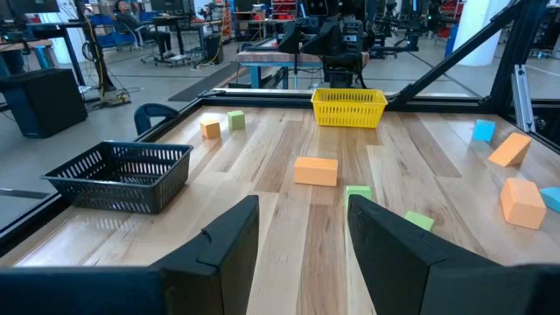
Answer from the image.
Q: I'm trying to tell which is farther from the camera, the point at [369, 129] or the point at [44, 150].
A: The point at [44, 150]
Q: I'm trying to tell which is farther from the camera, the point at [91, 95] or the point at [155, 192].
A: The point at [91, 95]
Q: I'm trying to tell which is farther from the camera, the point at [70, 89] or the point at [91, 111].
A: The point at [91, 111]
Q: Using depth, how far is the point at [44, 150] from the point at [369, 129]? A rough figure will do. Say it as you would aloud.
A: Three hundred fifty-one centimetres
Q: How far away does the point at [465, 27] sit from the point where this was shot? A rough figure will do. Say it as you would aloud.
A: Three hundred eighty-six centimetres
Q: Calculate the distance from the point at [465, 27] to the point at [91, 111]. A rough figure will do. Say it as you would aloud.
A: Five hundred thirty-four centimetres
